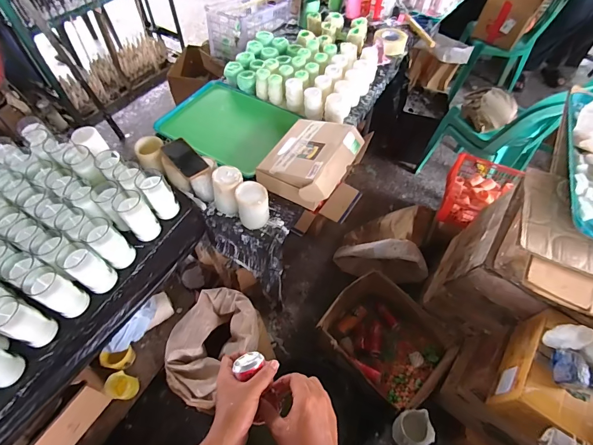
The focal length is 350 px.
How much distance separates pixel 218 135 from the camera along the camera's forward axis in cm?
115.0

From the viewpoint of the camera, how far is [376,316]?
1.437m

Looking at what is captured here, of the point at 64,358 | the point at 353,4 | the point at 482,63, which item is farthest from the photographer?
the point at 482,63

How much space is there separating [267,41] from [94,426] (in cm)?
145.6

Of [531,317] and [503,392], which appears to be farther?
[531,317]

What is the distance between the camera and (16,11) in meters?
1.722

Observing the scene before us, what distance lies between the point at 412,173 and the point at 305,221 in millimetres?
769

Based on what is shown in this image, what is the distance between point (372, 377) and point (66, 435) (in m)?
0.951

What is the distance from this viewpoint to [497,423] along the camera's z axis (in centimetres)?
104.6

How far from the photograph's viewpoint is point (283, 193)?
95.5 cm

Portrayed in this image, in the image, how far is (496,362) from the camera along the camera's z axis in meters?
0.963

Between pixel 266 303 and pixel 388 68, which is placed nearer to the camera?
pixel 388 68

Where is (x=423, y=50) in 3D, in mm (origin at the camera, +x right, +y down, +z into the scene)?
(735, -992, 2016)

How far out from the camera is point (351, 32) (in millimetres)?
1403

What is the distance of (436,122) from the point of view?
1736 millimetres

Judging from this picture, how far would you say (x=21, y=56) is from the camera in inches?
76.06

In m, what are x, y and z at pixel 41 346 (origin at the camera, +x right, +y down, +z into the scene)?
(-0.546, 0.265, 0.748)

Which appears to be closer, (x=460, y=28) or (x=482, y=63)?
(x=460, y=28)

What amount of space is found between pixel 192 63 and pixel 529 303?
81.02 inches

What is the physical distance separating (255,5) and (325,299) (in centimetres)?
158.0

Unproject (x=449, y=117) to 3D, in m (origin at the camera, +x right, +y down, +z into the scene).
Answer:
(0.728, -0.499, 1.659)

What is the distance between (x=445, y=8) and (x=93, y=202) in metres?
1.645

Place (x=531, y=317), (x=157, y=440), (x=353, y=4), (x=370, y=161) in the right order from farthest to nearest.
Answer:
(x=370, y=161) → (x=353, y=4) → (x=157, y=440) → (x=531, y=317)
